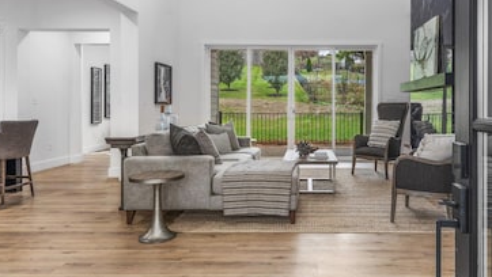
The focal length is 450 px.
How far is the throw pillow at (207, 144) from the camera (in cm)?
450.4
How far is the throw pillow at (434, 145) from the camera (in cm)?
402.0
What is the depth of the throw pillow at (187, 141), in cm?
414.8
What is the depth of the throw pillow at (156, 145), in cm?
419.5
